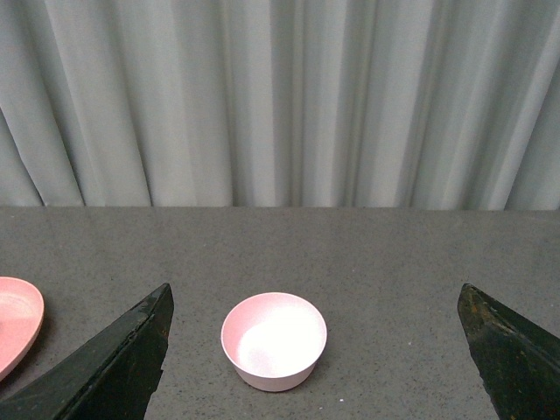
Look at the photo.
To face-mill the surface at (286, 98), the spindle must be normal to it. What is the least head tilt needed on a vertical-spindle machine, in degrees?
90°

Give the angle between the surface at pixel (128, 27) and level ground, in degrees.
86°

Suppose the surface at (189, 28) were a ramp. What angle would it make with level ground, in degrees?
87°

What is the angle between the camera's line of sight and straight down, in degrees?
60°

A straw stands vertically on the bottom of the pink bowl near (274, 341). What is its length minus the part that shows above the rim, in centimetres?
4.0 centimeters

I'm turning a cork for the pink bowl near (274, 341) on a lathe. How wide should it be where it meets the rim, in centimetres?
11.3 centimeters

